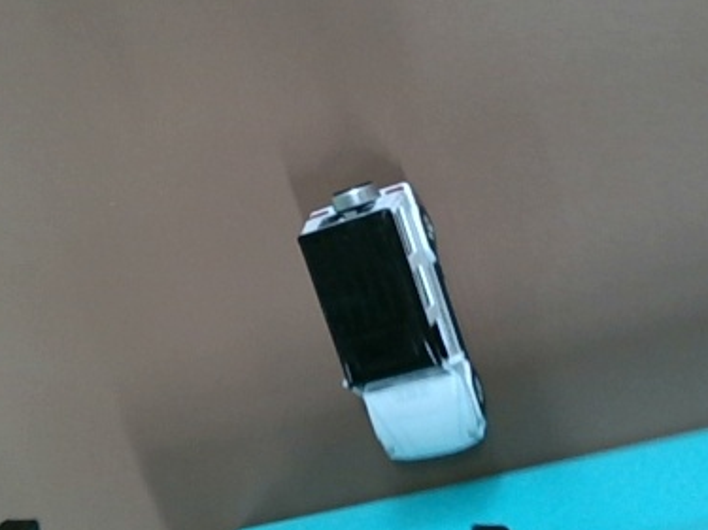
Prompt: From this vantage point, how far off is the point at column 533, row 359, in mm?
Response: It's about 349 mm away.

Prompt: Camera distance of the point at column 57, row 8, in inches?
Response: That's 14.3 in.

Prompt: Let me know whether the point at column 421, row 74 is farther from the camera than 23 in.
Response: no

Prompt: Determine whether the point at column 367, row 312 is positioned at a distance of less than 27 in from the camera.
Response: yes

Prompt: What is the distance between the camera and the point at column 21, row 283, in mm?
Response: It's roughly 399 mm from the lens.

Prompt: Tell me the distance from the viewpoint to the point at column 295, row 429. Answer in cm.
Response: Approximately 38.1 cm.

